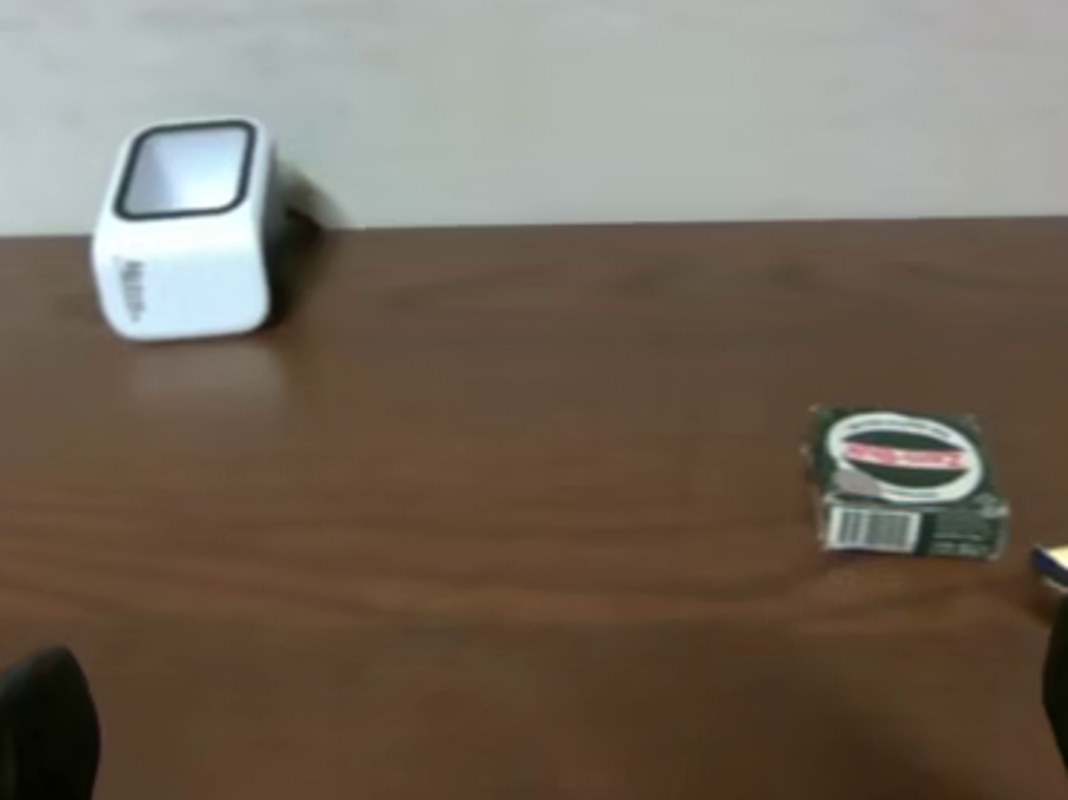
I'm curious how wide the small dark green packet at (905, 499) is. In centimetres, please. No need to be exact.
~6 cm.

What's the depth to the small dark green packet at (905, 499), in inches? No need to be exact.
~13 in.

